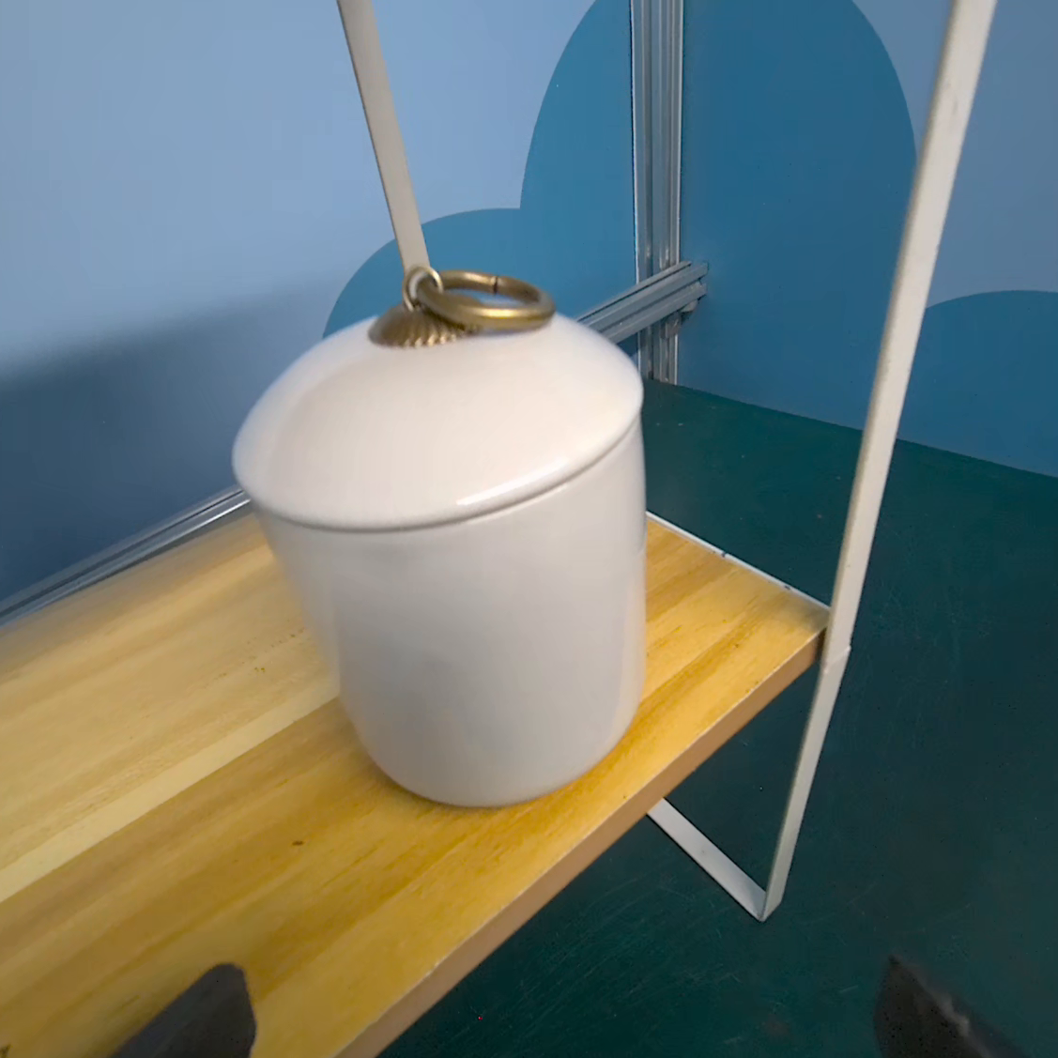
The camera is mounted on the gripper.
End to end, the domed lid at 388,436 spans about 6.9 cm.
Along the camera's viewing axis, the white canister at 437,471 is 9.0 cm out.
